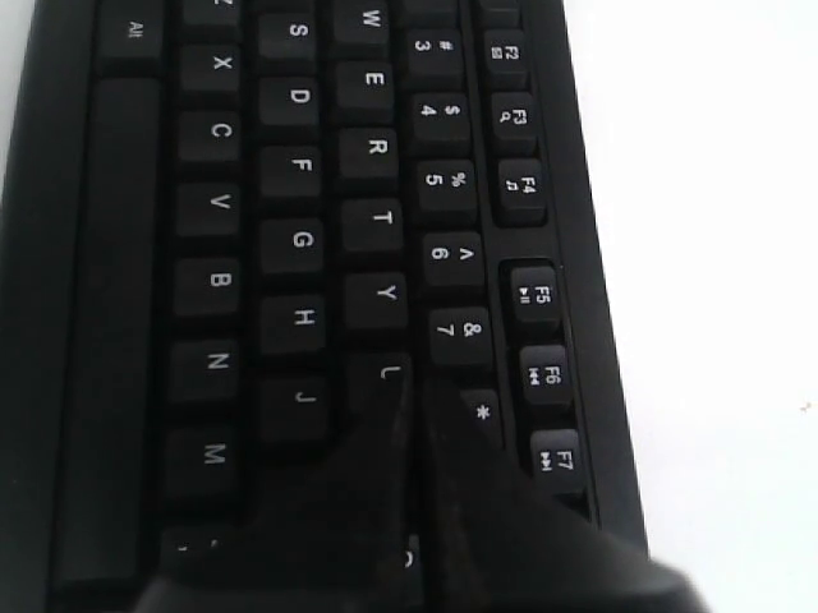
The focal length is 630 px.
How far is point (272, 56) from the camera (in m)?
0.16
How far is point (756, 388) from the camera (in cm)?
17.4
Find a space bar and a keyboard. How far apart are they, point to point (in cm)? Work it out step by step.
Space bar: at (104, 433), depth ≈ 13.2 cm
Keyboard: at (283, 207), depth ≈ 15.1 cm
Offset across the image ≈ 5.9 cm
Depth offset = 15.1 - 13.2 = 1.9 cm
Total distance = √(offset across the image² + depth offset²) = √(5.9² + 1.9²) = 6.2 cm
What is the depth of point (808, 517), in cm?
16.7
